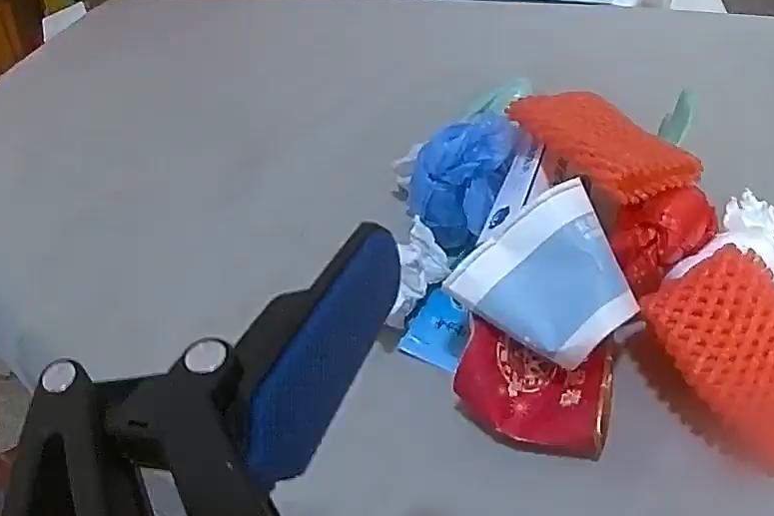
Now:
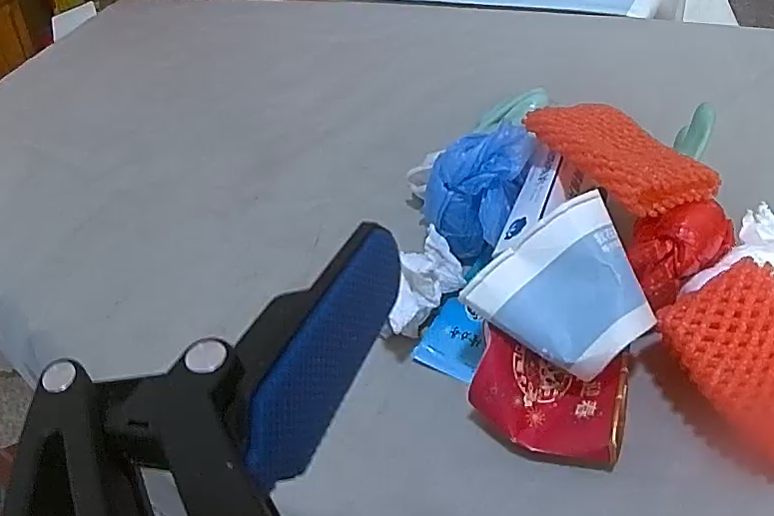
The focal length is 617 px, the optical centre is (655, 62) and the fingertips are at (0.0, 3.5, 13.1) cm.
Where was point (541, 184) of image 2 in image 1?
[525, 173]
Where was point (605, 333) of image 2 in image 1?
[588, 322]
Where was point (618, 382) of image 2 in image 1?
[603, 371]
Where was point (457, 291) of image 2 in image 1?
[441, 281]
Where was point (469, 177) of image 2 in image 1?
[453, 166]
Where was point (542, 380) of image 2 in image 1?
[526, 370]
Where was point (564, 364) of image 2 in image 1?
[548, 353]
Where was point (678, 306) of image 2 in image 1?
[661, 294]
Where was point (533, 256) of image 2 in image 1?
[515, 245]
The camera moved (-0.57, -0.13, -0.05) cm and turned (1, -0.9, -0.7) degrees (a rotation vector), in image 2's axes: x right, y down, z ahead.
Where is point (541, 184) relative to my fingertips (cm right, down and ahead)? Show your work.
In image 1: (525, 173)
Lens distortion: small
Corrected for the turn = (525, 173) rotated by (-1, 0.9, 0.7) degrees = (533, 182)
Disparity in x = 533 - 541 = -8 px, too small to triangulate
Estimated depth ~ 36.2 cm
Right of the camera ~ -6.8 cm
Down from the camera ~ 7.3 cm
From the fingertips = (right, down, depth) - fingertips = (-6.8, 7.3, 36.2) - (0.0, 3.5, 13.1) = (-6.8, 3.8, 23.1) cm
Between the fingers? no
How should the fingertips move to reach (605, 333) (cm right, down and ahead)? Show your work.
In image 1: (588, 322)
Lens distortion: too large to triangulate
Estimated depth ~ 26.2 cm
Right of the camera ~ -2.3 cm
Down from the camera ~ 12.4 cm
From the fingertips = (right, down, depth) - fingertips = (-2.3, 12.4, 26.2) - (0.0, 3.5, 13.1) = (-2.3, 8.9, 13.1) cm
Between the fingers? no
